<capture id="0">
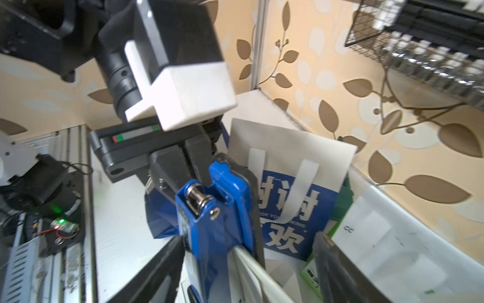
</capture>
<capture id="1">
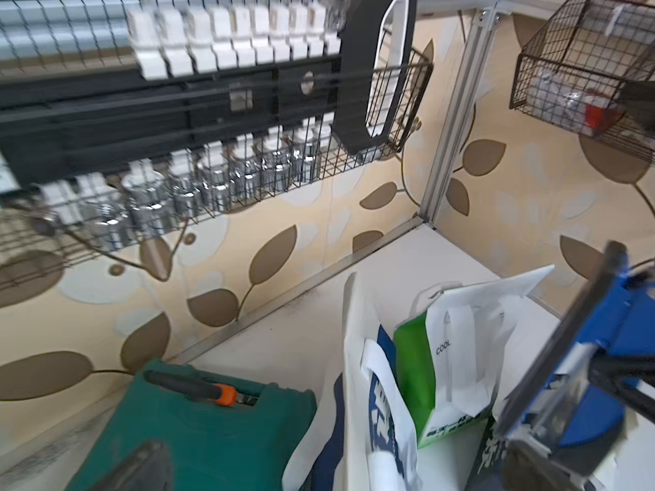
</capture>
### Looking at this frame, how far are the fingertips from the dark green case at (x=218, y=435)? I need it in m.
approx. 0.357 metres

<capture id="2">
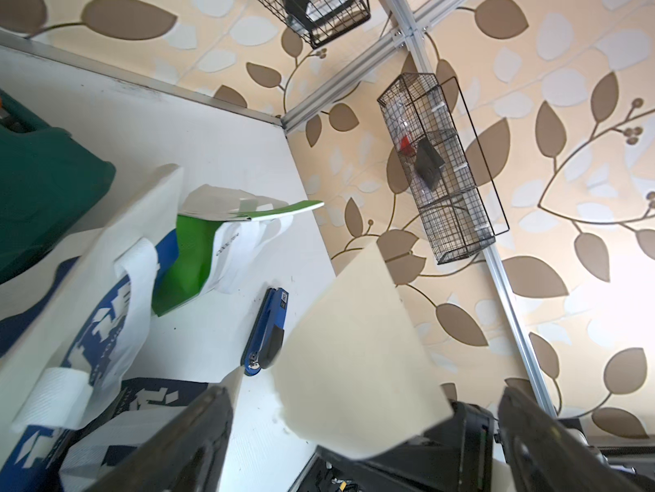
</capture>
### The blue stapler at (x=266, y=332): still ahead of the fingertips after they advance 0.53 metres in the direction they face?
no

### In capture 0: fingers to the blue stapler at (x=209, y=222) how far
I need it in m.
approx. 0.029 metres

